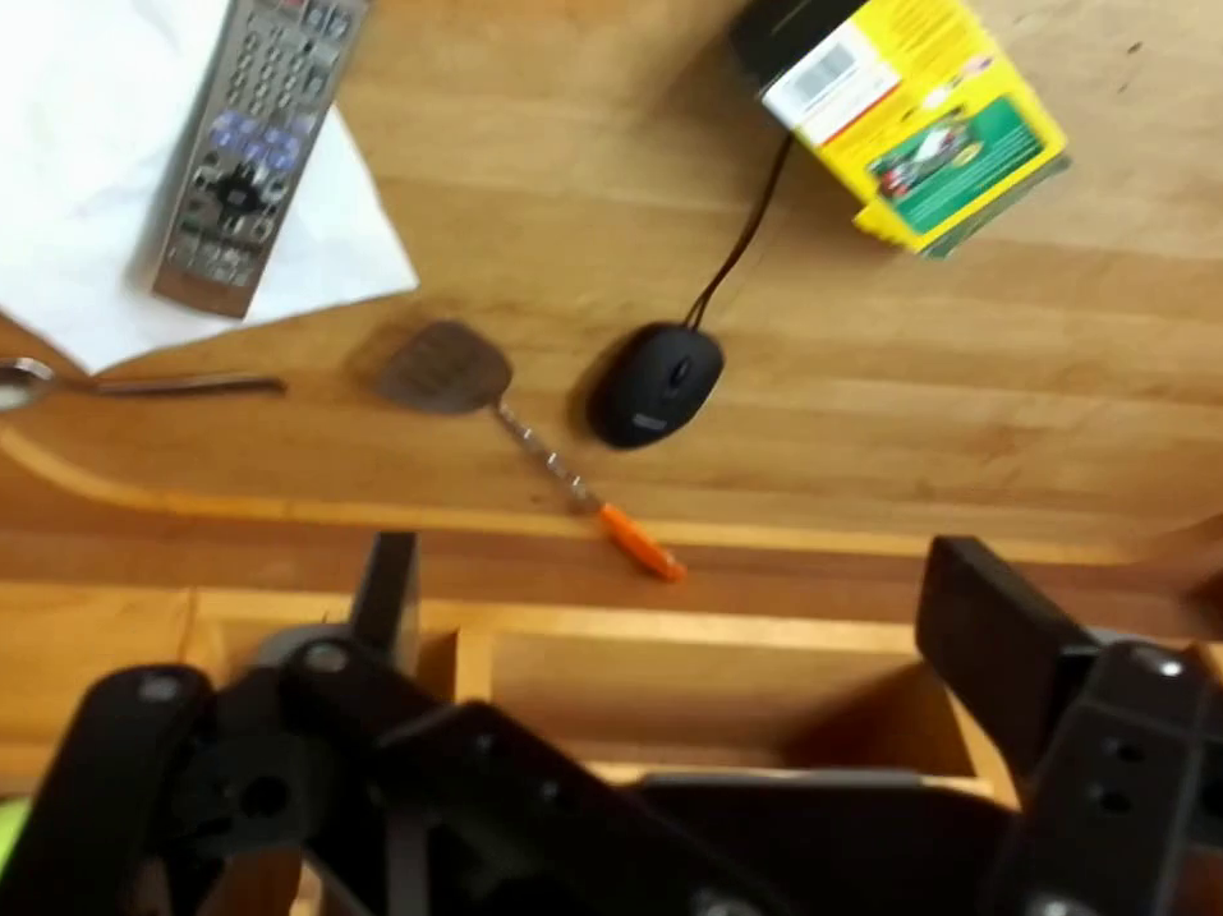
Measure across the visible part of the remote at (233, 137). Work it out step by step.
Actual span ≈ 5.4 cm
Endpoints: (188, 120), (306, 165)
Apparent span = √((306 - 188)² + (165 - 120)²) = 126 px
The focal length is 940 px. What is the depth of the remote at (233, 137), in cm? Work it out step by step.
Depth = focal length · actual span / apparent span = 940 · 5.4 / 126 = 40.3 cm
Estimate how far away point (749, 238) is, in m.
0.48
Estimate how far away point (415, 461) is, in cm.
62.8
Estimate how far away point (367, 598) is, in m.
0.13
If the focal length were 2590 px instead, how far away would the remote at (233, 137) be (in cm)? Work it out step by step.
Depth = focal length · actual span / apparent span = 2590 · 5.4 / 126 = 111.0 cm
